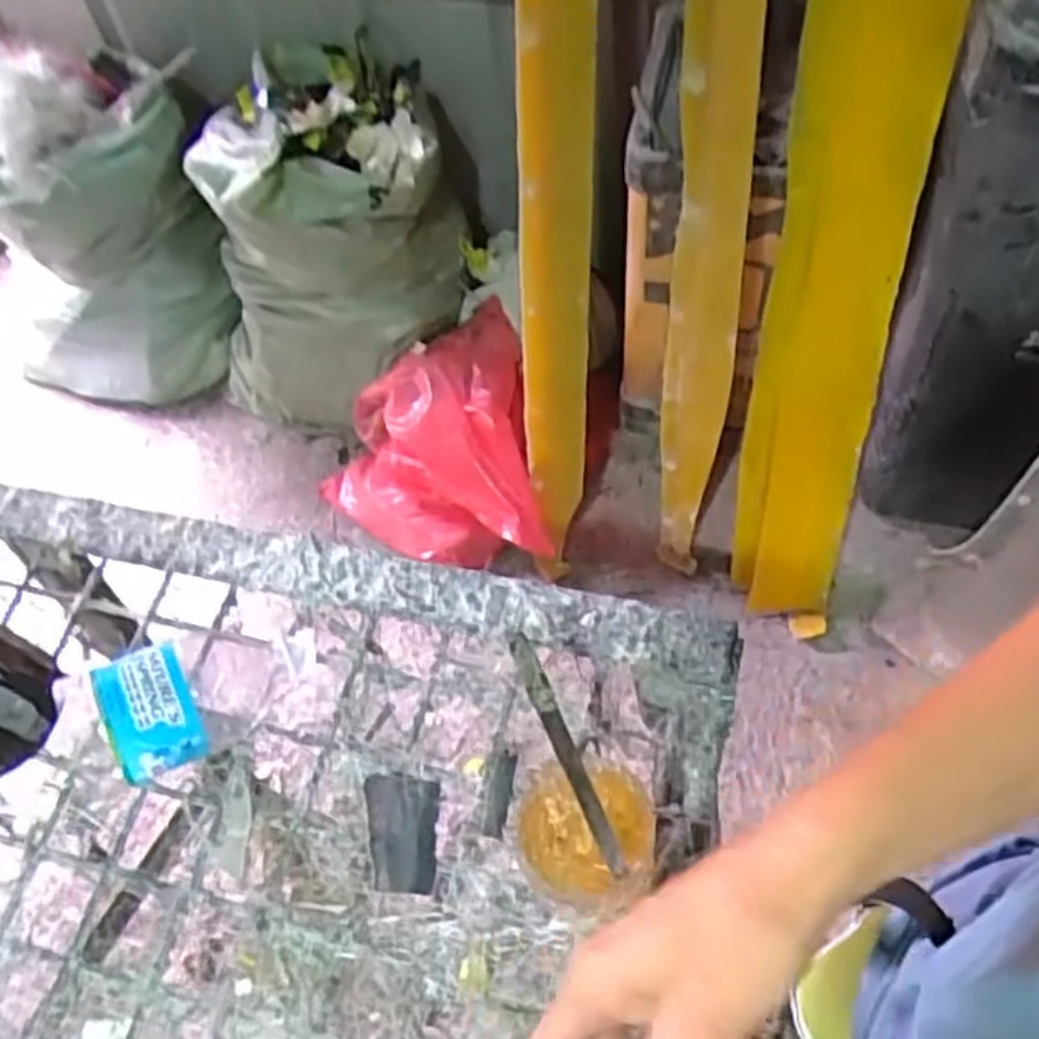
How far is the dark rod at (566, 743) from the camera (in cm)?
52.6
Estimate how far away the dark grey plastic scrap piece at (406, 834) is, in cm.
59.0
